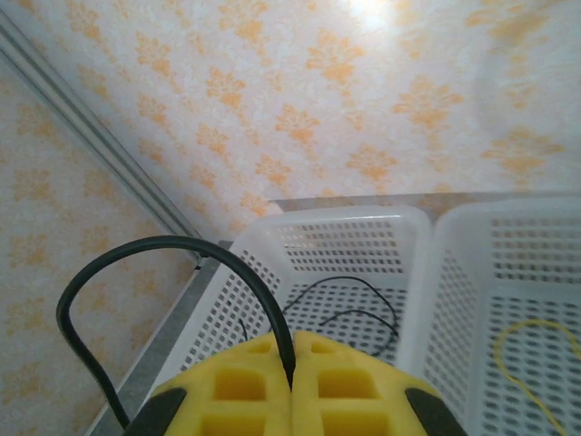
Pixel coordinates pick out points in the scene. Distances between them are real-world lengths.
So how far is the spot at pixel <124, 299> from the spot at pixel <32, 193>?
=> About 229 millimeters, straight-line.
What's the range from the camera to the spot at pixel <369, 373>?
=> Close to 70 millimeters.
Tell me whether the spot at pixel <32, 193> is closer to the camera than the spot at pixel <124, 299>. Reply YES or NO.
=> YES
